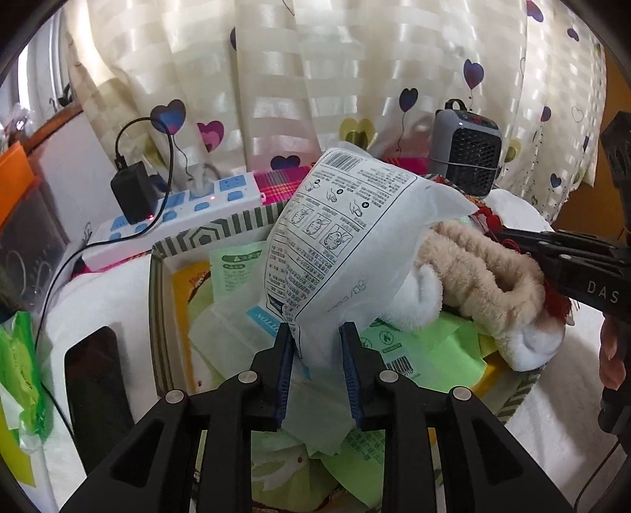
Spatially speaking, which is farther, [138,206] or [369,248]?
[138,206]

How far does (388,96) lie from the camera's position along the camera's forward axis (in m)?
0.28

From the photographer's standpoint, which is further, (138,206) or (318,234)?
(138,206)

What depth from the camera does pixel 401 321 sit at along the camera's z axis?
128 millimetres

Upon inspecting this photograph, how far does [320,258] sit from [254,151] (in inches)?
11.13

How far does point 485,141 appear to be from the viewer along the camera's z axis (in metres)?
0.23

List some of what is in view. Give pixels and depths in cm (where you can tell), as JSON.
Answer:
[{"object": "curtain", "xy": [276, 59]}, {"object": "white pack", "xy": [347, 237], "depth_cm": 9.8}, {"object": "plush toy", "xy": [485, 284], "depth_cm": 10.7}, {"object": "power strip", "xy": [174, 213], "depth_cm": 24.7}, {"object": "striped box", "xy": [205, 231], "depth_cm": 18.8}]

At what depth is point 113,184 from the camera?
0.625 feet

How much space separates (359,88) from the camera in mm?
283

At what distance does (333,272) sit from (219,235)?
0.14 m

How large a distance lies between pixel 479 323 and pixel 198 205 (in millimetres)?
290

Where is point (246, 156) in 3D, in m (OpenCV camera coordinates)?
(-0.100, -0.163, 0.321)

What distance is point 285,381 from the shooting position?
8.0cm

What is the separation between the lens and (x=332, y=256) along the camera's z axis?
9.8cm

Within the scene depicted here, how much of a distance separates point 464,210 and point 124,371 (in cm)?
24.5

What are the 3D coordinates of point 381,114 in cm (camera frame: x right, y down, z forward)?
(10.2, -23.7, 31.0)

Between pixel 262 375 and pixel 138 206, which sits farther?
pixel 138 206

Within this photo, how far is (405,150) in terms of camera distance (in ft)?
1.27
